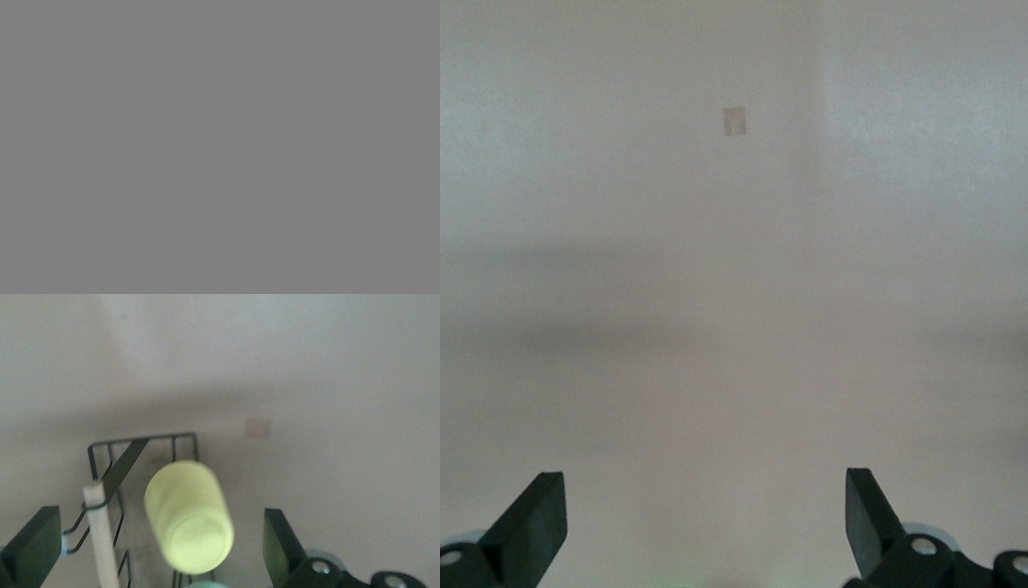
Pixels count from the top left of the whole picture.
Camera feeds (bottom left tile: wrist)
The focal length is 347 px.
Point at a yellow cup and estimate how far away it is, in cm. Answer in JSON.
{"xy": [187, 514], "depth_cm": 26.8}
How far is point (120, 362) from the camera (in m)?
0.41
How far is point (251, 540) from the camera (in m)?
0.42
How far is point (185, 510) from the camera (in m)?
0.27
